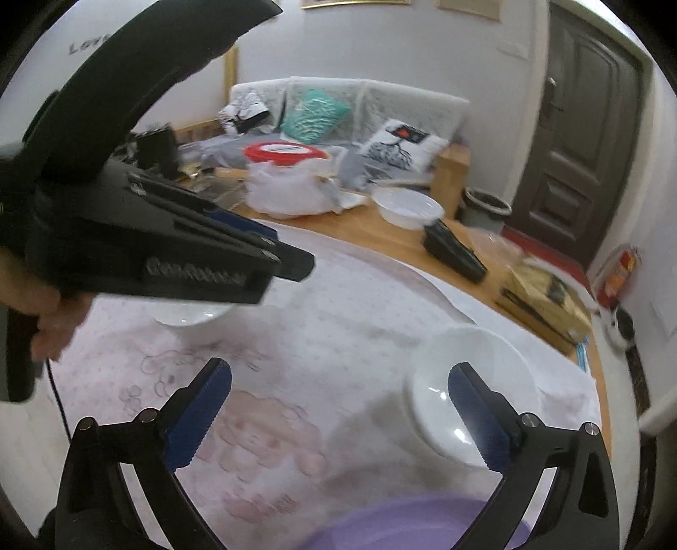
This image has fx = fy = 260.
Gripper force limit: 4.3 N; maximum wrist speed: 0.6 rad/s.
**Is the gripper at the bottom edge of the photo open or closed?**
Open

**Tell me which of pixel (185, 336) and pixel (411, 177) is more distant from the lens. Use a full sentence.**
Comparing pixel (185, 336) with pixel (411, 177), the object at greater depth is pixel (411, 177).

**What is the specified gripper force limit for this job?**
4.3 N

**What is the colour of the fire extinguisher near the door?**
Red

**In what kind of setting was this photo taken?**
The photo was taken indoors in what appears to be a living room.

